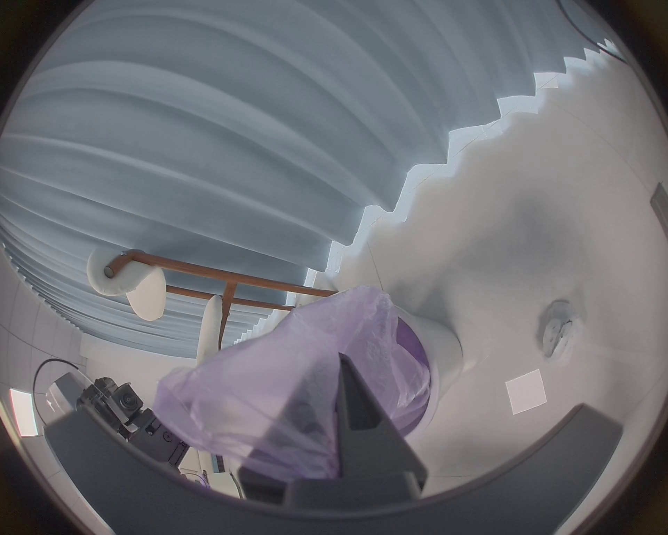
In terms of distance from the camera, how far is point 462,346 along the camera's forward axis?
32.6 cm

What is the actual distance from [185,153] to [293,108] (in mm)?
275

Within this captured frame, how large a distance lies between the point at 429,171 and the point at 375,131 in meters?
0.219

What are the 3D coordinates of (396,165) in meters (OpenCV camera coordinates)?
(0.193, -0.312, 0.489)

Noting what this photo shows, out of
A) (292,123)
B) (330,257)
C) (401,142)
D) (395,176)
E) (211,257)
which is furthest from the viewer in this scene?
(330,257)

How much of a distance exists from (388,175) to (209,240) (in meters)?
0.650

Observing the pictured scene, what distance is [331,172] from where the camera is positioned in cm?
43.9

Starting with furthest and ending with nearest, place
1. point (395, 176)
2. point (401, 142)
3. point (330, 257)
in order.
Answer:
point (330, 257)
point (395, 176)
point (401, 142)

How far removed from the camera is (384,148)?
44.5 centimetres

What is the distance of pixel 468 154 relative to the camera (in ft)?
1.264

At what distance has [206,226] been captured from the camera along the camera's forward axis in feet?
1.582

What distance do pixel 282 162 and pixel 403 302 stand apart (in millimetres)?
509

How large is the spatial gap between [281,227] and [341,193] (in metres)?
0.238

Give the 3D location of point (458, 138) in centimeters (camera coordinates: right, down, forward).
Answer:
(38.8, -40.2, 41.5)

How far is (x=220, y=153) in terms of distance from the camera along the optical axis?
1.142 ft

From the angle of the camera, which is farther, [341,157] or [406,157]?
[406,157]

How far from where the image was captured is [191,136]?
29.6 cm

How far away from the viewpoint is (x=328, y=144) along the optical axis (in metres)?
0.355

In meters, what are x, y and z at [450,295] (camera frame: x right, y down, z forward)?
(0.278, 0.065, 0.381)

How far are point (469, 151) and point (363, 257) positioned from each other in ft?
1.586

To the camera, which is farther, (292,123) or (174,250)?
(174,250)

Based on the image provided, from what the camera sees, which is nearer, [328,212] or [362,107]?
[362,107]

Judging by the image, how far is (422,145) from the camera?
0.397 meters
